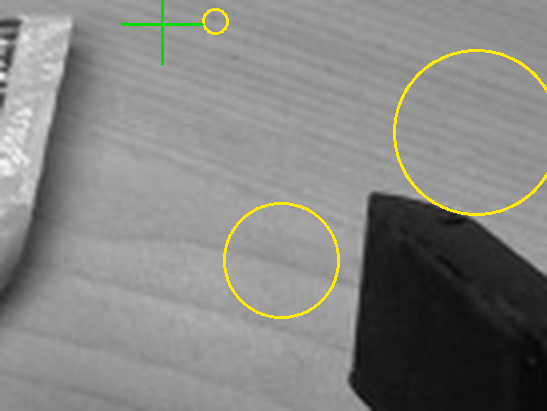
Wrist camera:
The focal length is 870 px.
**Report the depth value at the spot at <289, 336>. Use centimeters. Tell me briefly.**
Looks like 13.9 cm.

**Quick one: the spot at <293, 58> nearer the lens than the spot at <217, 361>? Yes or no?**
No.

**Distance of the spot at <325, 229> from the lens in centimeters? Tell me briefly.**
Maybe 15.0 cm.

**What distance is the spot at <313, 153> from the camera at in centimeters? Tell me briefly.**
Close to 15.7 cm.

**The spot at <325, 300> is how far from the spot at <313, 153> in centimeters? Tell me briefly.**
Around 2.8 cm, point to point.

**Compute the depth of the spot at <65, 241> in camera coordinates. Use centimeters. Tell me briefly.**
The camera is 14.2 cm from the spot at <65, 241>.

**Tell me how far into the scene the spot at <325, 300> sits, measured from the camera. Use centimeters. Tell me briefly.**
14.3 cm, roughly.

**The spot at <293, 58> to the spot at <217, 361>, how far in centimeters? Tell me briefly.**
~6.3 cm

